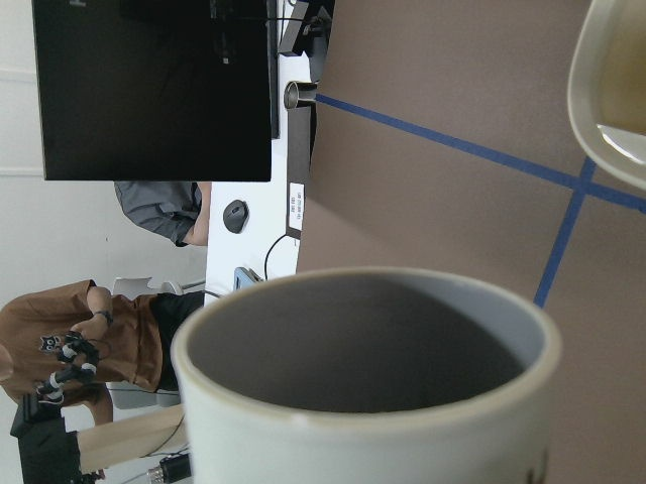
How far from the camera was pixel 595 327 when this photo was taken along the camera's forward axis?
366mm

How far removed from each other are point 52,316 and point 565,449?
1.843m

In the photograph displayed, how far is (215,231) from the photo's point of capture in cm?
138.0

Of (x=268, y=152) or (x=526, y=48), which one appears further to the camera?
(x=268, y=152)

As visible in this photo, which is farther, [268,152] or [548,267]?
[268,152]

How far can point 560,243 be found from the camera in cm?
38.5

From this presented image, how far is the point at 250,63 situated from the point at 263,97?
0.177ft

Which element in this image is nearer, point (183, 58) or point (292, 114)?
point (183, 58)

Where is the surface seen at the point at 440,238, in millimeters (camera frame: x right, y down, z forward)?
(123, -2, 495)

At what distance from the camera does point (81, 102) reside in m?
0.579

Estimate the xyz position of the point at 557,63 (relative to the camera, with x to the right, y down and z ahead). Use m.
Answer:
(0.187, -0.143, 0.374)

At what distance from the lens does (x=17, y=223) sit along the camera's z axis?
2.219 meters

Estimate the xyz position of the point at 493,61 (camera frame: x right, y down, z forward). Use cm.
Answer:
(15.3, -16.3, 42.4)

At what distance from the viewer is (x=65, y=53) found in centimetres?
56.7

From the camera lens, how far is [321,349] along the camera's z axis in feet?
0.479

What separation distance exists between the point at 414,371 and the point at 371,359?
0.014 meters

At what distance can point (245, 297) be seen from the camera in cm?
13.5

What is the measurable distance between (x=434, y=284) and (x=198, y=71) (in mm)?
625

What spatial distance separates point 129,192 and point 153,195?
0.307ft

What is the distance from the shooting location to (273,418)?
3.18 inches

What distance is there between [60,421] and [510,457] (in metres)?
1.543

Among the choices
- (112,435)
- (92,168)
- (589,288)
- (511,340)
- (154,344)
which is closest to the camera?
(511,340)

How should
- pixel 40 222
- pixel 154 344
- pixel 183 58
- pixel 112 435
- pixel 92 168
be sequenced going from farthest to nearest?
1. pixel 40 222
2. pixel 154 344
3. pixel 112 435
4. pixel 183 58
5. pixel 92 168
